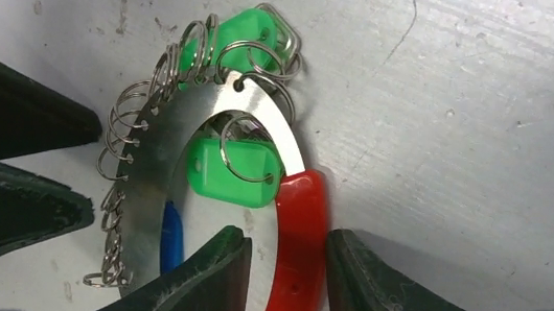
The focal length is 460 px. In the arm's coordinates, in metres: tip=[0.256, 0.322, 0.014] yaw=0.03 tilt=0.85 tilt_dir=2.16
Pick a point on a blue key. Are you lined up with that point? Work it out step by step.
Blue key: at (170, 234)
Going straight down, the gripper lands at: (294, 232)
Gap right in the picture ≈ -0.061 m
Gap up in the picture ≈ -0.011 m
Picture right, in the arm's axes = (cos(yaw), sin(yaw)) = (cos(0.03), sin(0.03)) = (1.000, 0.030)
Picture up, in the arm's axes = (-sin(yaw), cos(yaw)) = (-0.030, 1.000)
Move = gap right × picture right + gap up × picture up = -0.061 × (1.000, 0.030) + (-0.011) × (-0.030, 1.000) = (-0.061, -0.013) m
New position = tip + move = (0.256, 0.322) + (-0.061, -0.013) = (0.195, 0.309) m
Distance to move = √((-0.061)² + (-0.013)²) = 0.062 m
Lined up (within 0.02 m)? 0.062 ≥ 0.02, so no
